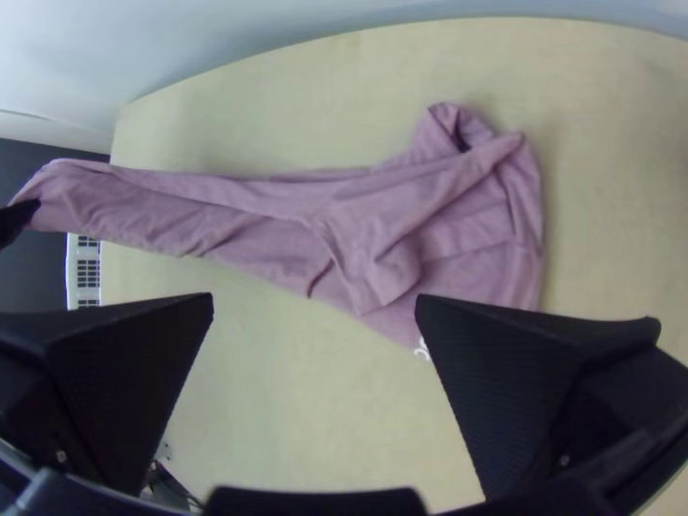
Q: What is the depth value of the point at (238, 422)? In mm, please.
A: 378 millimetres
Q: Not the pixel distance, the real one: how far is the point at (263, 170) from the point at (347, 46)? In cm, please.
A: 16.0 centimetres
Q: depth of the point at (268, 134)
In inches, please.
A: 13.1 inches
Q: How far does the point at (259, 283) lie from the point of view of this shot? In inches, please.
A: 13.6 inches
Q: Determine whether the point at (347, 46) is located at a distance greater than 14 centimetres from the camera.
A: yes
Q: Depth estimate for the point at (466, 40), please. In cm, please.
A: 22.2 centimetres
